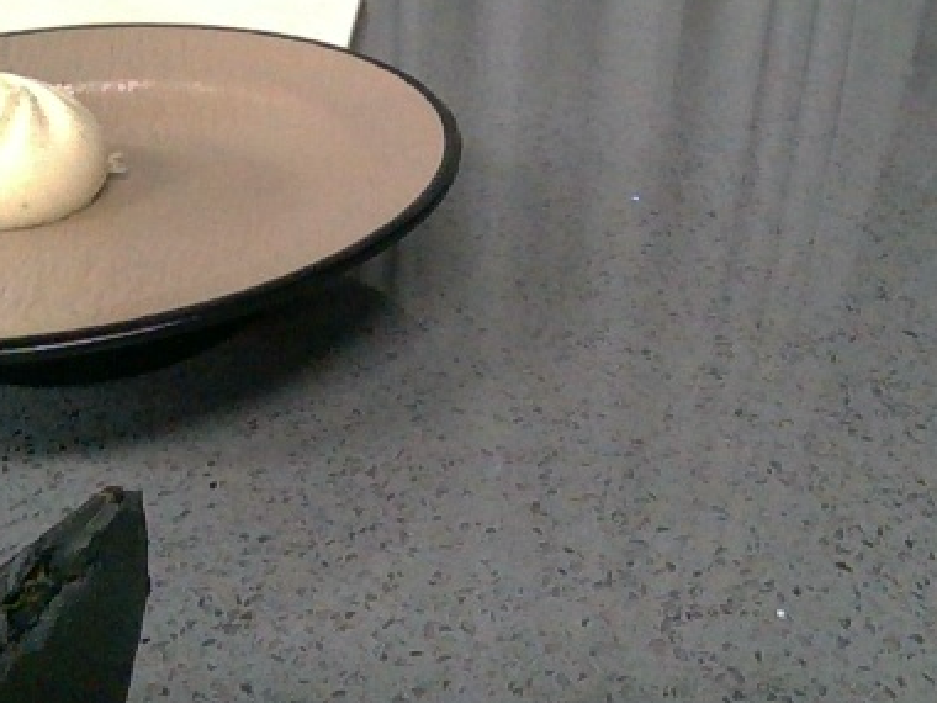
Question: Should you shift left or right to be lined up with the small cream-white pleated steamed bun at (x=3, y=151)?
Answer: left

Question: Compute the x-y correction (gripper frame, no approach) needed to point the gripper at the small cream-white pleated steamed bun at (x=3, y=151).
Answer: left 5.2 in / down 1.2 in

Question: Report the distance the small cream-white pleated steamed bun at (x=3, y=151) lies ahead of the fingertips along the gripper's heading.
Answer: 7.1 in

